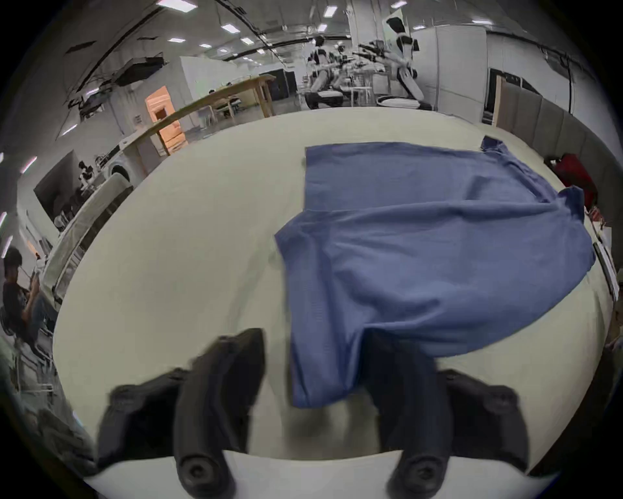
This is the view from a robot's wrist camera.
> What distance is there between the surface at [151, 210] and the surface at [212, 208]?
22.5cm.
> What distance is there between the surface at [202, 316] and the surface at [256, 182]?
19.8cm.
> What distance is there between the surface at [225, 114] and the surface at [198, 112]?
93.1cm.
> The surface at [256, 182] vs the surface at [232, 240]: is the first one nearer the camera? Reply YES or NO.
NO.
